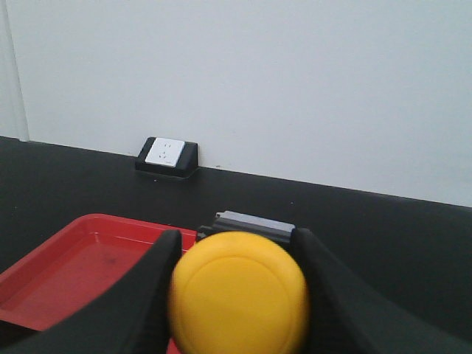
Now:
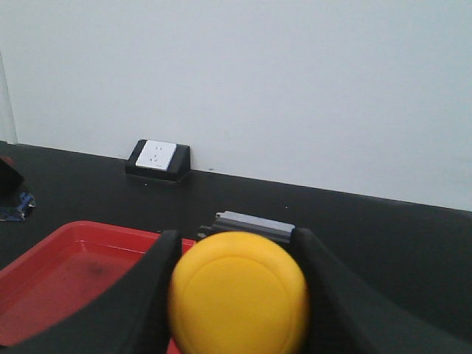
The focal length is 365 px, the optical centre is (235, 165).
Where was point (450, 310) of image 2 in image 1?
[447, 300]
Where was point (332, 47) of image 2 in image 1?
[336, 48]
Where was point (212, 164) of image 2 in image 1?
[219, 161]
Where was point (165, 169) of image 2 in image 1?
[174, 165]
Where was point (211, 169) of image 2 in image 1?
[218, 166]
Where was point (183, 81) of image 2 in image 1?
[190, 80]
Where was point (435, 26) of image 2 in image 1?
[435, 27]
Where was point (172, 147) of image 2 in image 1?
[181, 145]
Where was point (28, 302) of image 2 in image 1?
[47, 288]
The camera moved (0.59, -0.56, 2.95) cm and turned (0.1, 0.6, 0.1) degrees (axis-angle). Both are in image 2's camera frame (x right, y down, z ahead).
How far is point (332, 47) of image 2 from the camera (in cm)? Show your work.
Match in image 1: (336, 48)
Lens distortion: small
Corrected for the turn = (336, 48) rotated by (-0.1, -0.6, -0.1) degrees = (332, 49)
Disparity in y = 49 - 47 = 2 px, too small to triangulate
Depth ≈ 79.1 cm
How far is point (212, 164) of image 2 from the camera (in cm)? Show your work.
Match in image 1: (219, 161)
Lens distortion: small
Corrected for the turn = (219, 161) rotated by (-0.1, -0.6, -0.1) degrees = (215, 162)
Disparity in x = 215 - 212 = 3 px, too small to triangulate
Depth ≈ 97.6 cm
